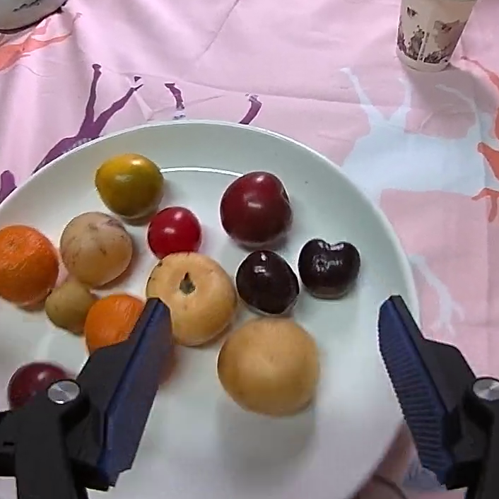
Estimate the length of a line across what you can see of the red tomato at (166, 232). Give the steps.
Physical size ≈ 3.0 cm
Endpoints: (147, 237), (200, 225)
Size in the image = √((200 - 147)² + (237 - 225)²) = 54 px
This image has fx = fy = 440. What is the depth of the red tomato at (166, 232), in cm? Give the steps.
Depth = focal length · physical size / size in the image = 440 · 3.0 / 54 = 24.4 cm
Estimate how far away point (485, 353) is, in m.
0.202
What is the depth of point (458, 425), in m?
0.069
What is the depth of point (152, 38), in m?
0.425
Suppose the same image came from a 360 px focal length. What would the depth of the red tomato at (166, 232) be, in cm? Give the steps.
Depth = focal length · physical size / size in the image = 360 · 3.0 / 54 = 20.0 cm
